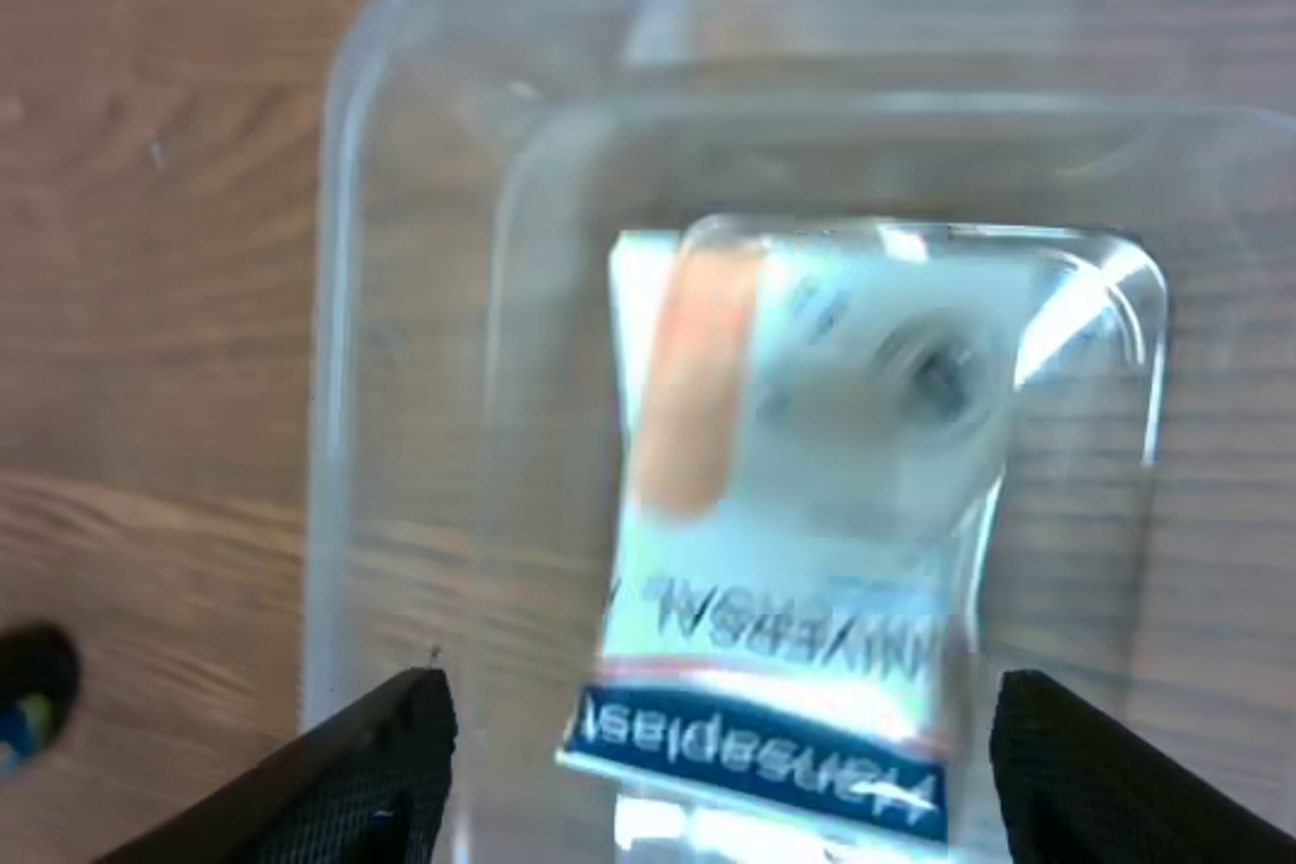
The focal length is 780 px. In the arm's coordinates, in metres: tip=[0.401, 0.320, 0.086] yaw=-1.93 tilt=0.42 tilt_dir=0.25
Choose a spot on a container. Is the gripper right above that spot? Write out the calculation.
Container: pixel (550, 123)
Spot straight below the gripper: (778, 596)
Gap right in the image ≈ -0.068 m
Gap up in the image ≈ 0.102 m
Image right, in the arm's axes = (cos(yaw), sin(yaw)) = (cos(-1.93), sin(-1.93)) = (-0.352, -0.936)
Image up, in the arm's axes = (-sin(yaw), cos(yaw)) = (0.936, -0.352)
Move = gap right · image right + gap up · image up = -0.068 · (-0.352, -0.936) + 0.102 · (0.936, -0.352) = (0.119, 0.028) m
New position = tip + move = (0.401, 0.320) + (0.119, 0.028) = (0.520, 0.348) m
Length of the move = √(0.119² + 0.028²) = 0.122 m
Lined up (within 0.02 m)? 0.122 ≥ 0.02, so no
